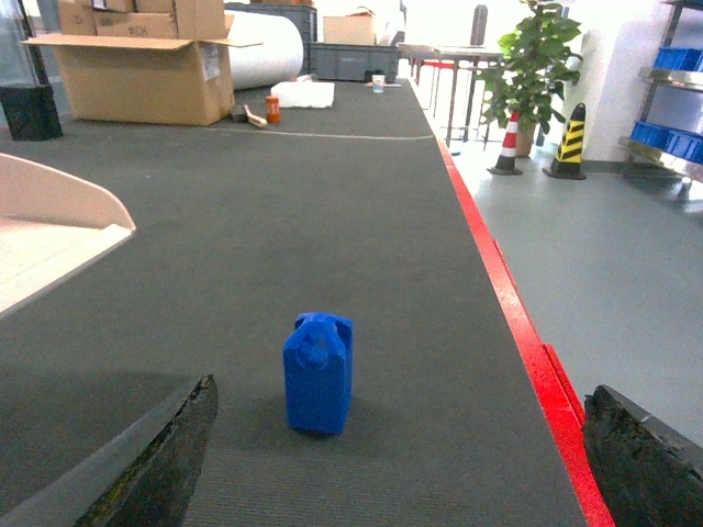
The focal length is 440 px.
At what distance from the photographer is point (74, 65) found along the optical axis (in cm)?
137.8

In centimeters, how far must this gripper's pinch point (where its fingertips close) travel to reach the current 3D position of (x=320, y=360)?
21.8

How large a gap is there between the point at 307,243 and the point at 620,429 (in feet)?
2.05

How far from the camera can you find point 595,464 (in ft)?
0.36

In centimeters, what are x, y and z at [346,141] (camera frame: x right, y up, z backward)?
(-4.0, 39.0, -131.4)

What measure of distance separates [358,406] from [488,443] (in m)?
0.11

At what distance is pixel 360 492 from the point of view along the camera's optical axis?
0.31 meters

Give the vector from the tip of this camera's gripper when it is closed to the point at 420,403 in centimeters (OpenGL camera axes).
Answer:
(4.4, -9.3, -28.3)

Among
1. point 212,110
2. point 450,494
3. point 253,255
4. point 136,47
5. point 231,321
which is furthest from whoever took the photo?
point 212,110

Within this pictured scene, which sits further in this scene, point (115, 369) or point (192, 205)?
point (192, 205)

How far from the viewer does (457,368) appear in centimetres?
42.8

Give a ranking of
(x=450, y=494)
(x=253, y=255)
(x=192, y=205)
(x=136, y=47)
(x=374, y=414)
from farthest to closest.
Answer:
1. (x=136, y=47)
2. (x=192, y=205)
3. (x=253, y=255)
4. (x=374, y=414)
5. (x=450, y=494)

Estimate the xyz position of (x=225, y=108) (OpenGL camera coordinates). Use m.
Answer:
(-0.479, 0.584, -1.566)

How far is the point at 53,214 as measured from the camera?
359 mm

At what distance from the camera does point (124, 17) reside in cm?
136.6

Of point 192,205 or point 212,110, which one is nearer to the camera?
point 192,205

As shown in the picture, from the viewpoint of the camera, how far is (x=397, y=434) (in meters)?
0.35

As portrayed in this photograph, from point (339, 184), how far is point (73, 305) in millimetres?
572

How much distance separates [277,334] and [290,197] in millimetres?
459

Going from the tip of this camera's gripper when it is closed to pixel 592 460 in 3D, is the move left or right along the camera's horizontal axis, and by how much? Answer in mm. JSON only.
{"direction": "right", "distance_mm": 48}

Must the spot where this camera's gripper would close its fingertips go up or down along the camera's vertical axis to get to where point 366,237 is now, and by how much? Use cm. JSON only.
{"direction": "up", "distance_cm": 7.8}

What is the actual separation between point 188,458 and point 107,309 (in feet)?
1.62

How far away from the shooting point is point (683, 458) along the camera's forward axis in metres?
0.07

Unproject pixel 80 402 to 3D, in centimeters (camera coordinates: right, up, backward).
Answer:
(-24.0, -11.3, -37.6)

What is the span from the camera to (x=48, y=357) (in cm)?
42.7

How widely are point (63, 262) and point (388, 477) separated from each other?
0.910 ft

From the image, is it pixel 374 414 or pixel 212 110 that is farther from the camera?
pixel 212 110
